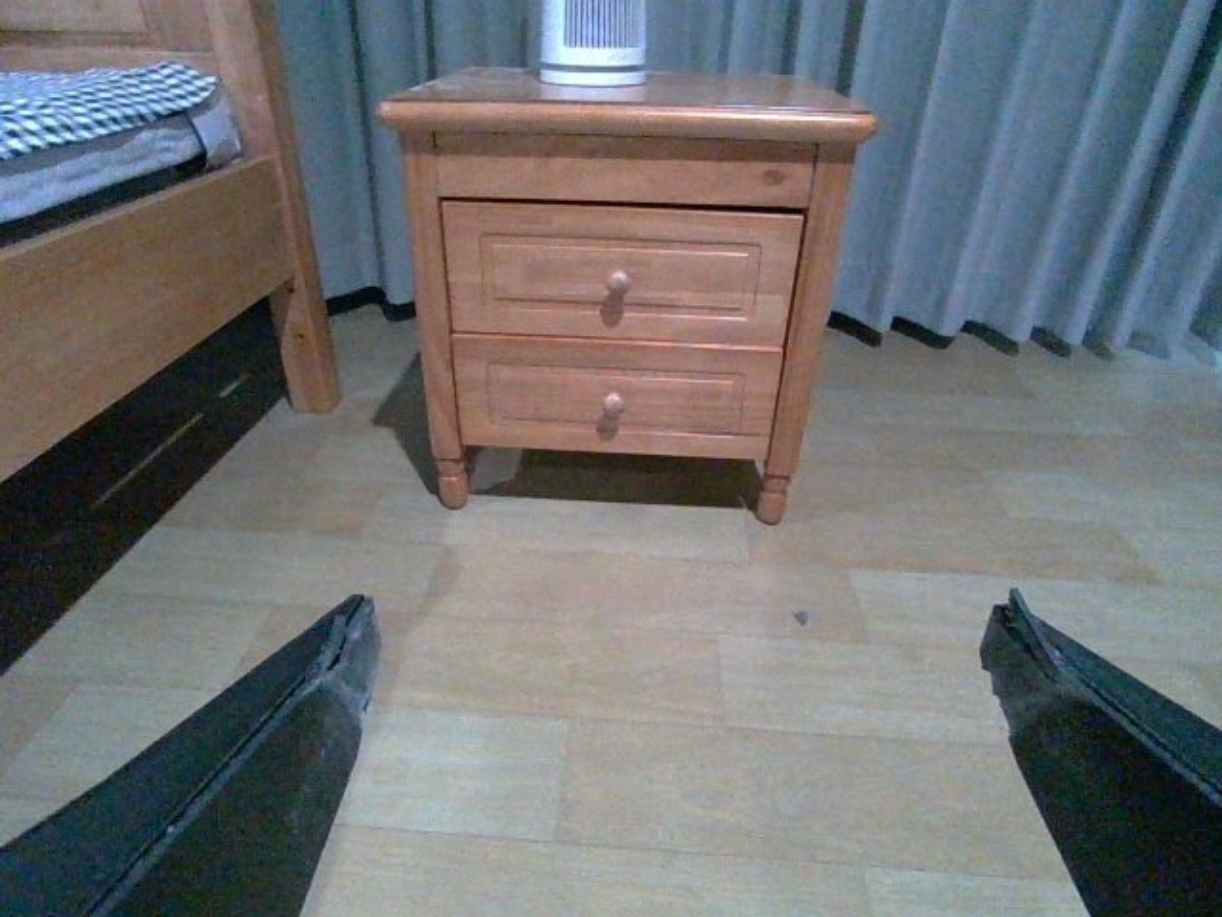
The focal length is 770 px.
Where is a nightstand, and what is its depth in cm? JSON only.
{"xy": [625, 247], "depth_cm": 78.4}
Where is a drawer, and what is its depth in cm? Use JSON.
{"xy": [531, 268], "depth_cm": 79.7}
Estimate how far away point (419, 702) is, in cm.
71.7
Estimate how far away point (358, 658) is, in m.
0.095
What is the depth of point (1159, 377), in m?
1.401
